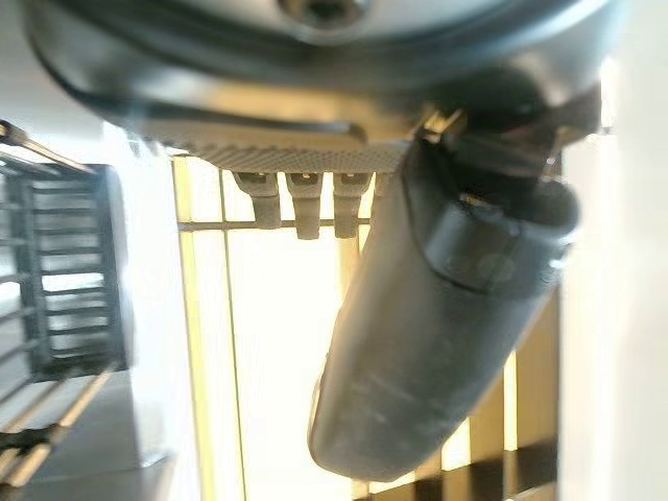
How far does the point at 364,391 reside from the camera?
2.74 inches

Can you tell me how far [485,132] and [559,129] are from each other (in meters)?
0.013

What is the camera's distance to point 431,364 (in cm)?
6.2

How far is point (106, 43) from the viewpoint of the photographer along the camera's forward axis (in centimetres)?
4.2

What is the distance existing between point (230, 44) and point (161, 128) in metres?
0.022

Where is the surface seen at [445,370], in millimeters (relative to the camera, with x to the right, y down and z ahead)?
(19, 21, 62)

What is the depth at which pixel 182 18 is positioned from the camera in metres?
0.042

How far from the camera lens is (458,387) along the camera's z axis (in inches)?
2.55

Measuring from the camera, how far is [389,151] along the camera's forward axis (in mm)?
71

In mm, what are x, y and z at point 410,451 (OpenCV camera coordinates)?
(15, 44, 75)

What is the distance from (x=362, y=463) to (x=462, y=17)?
9.3 cm

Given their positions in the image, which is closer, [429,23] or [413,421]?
[429,23]

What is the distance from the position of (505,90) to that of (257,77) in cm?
3.8

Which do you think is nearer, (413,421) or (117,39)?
(117,39)

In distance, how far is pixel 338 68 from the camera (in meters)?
0.047

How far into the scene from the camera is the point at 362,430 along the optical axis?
2.92 inches

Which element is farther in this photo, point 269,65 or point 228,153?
point 228,153

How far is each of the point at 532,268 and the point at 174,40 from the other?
0.062m

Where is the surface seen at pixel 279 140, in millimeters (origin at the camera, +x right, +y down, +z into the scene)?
(-14, -24, 62)

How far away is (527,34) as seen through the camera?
0.144 feet
